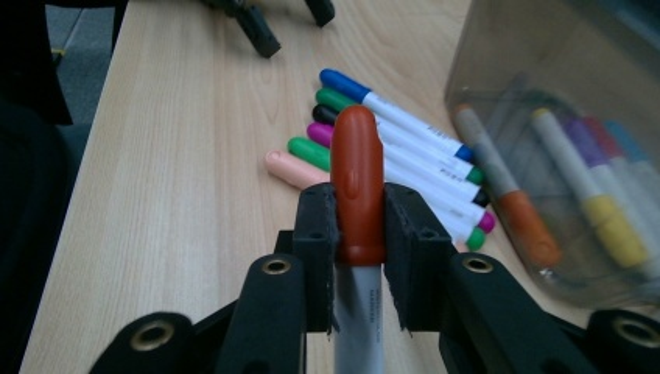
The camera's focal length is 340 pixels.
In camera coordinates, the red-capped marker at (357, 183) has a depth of 105 mm.
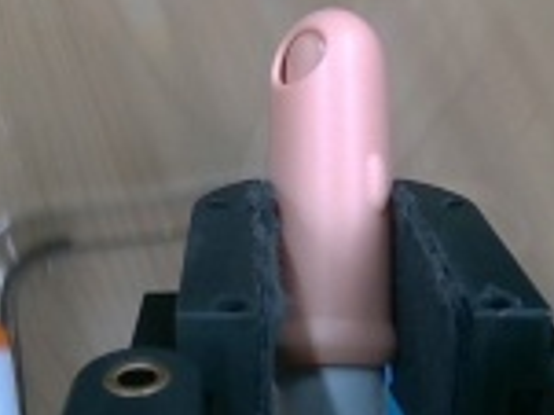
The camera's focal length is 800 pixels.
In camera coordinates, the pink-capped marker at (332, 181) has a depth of 97 mm.
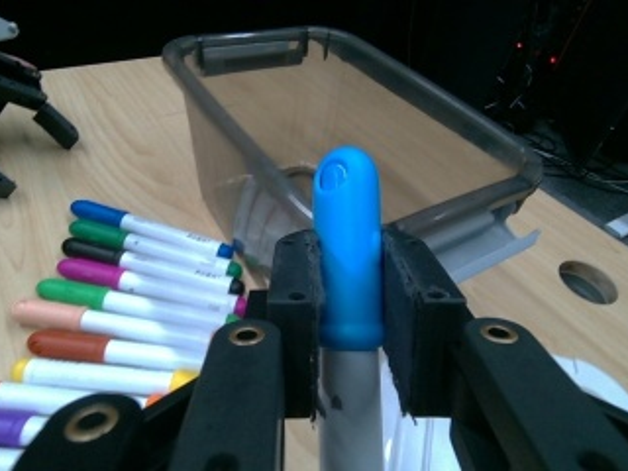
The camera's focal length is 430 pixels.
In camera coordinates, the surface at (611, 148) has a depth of 1842 mm.
